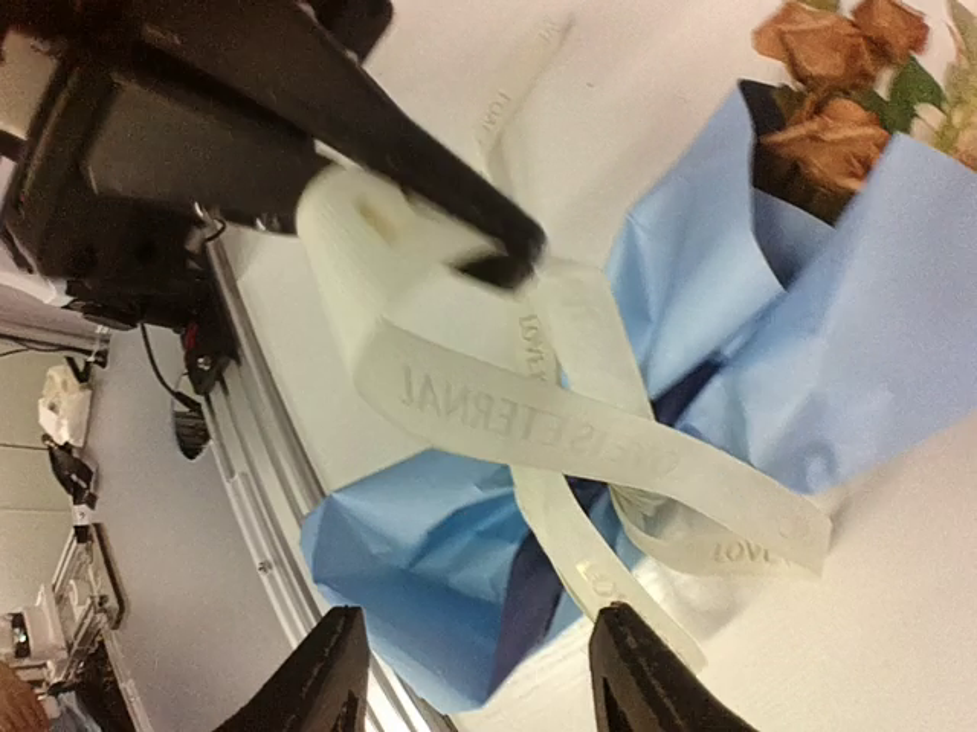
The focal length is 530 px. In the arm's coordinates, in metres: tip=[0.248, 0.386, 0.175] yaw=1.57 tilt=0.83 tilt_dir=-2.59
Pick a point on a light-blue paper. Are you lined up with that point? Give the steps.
Light-blue paper: at (825, 337)
Going straight down, the gripper lands at: (644, 543)
Error right in the image ~ 0.076 m
Error up in the image ~ 0.068 m
Image right, in the arm's axes = (cos(yaw), sin(yaw)) = (cos(1.57), sin(1.57)) = (0.001, 1.000)
Image up, in the arm's axes = (-sin(yaw), cos(yaw)) = (-1.000, 0.001)
Move = error right * image right + error up * image up = 0.076 * (0.001, 1.000) + 0.068 * (-1.000, 0.001) = (-0.068, 0.076) m
Goal = tip + move = (0.248, 0.386) + (-0.068, 0.076) = (0.180, 0.462) m
Length of the move = sqrt((-0.068)**2 + 0.076**2) = 0.102 m
Lined up (within 0.02 m)? 0.102 >= 0.02, so no
